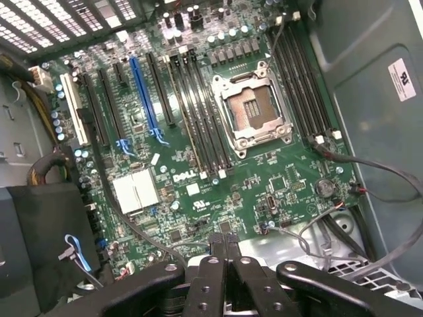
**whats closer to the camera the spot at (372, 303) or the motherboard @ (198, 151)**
The spot at (372, 303).

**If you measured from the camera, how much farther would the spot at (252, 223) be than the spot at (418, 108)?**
0.112 m.

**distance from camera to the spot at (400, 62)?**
0.193 m.

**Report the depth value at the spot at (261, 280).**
0.091 m.

